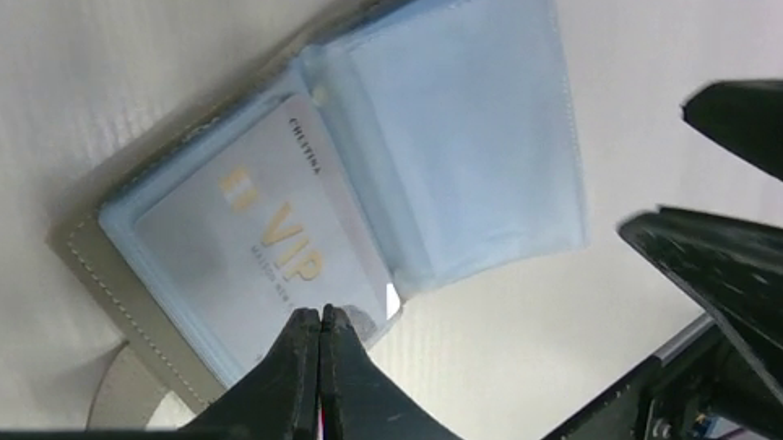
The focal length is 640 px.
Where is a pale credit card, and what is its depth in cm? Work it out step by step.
Position in the image: (260, 237)
Edges: (155, 295), (356, 207)
Size in the image = sqrt((356 - 155)**2 + (295 - 207)**2) = 219 px
Actual size ~ 6.2 cm
Distance = focal length * actual size / size in the image = 640 * 6.2 / 219 = 18.1 cm
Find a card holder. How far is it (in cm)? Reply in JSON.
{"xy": [411, 116], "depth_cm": 18.1}
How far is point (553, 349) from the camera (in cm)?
31.6
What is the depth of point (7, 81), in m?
0.129
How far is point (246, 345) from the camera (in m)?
0.180
